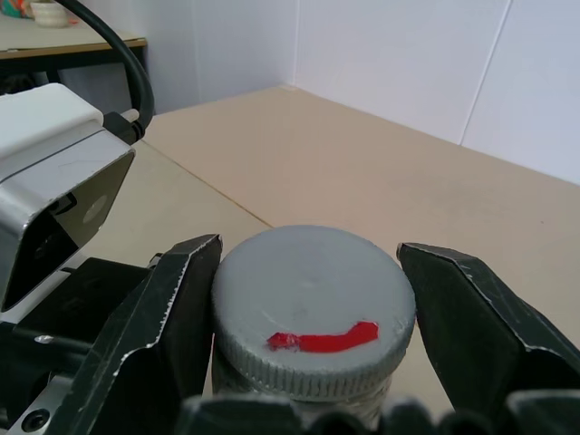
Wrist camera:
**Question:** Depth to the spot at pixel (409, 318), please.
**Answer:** 3.0 inches

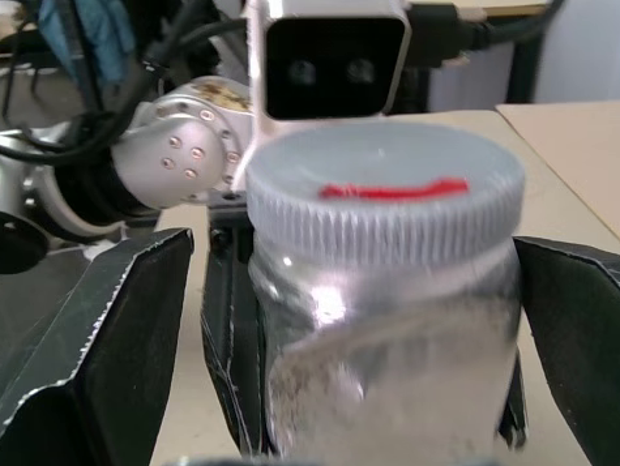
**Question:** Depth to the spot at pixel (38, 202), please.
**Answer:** 10.7 inches

